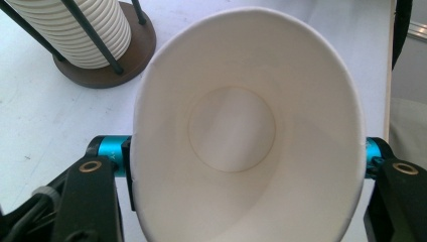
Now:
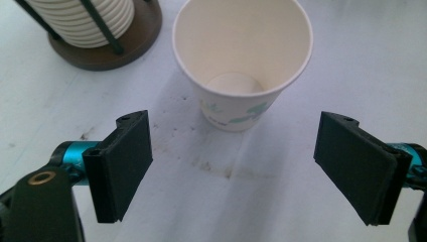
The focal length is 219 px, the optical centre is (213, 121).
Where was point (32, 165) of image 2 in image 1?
[47, 175]
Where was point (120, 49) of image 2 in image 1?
[120, 70]
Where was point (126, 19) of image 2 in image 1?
[124, 42]
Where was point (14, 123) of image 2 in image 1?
[28, 138]
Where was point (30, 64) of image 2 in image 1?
[38, 83]
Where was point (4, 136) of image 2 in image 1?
[20, 150]
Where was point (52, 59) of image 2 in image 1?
[58, 79]
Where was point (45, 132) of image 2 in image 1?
[57, 145]
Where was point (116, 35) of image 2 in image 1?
[116, 57]
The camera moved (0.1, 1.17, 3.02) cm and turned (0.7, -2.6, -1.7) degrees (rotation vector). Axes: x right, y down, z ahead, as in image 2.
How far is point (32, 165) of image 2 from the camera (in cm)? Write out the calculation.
In image 1: (47, 175)
Lens distortion: small
Corrected for the turn = (47, 175) rotated by (-0.7, 2.6, 1.7) degrees = (60, 171)
Shift in x = 60 − 32 = 28 px
Pixels from centre = 60 − 213 = -153 px
Depth = (focal length × move right − pixels from centre × move ahead) ÷ shift = (219 × 0.1 − (-153) × 3.02) ÷ 28 = (21.9 − (-462.06)) ÷ 28 = 483.96 ÷ 28 = 17.3 cm
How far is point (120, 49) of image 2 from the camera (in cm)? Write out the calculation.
In image 1: (120, 70)
Lens distortion: small
Corrected for the turn = (120, 70) rotated by (-0.7, 2.6, 1.7) degrees = (133, 71)
Shift in y = 71 − 49 = 22 px
Pixels from centre = 71 − 121 = -50 px
Depth = (focal length × move down − pixels from centre × move ahead) ÷ shift = (219 × 1.17 − (-50) × 3.02) ÷ 22 = (256.23 − (-151)) ÷ 22 = 407.23 ÷ 22 = 18.5 cm
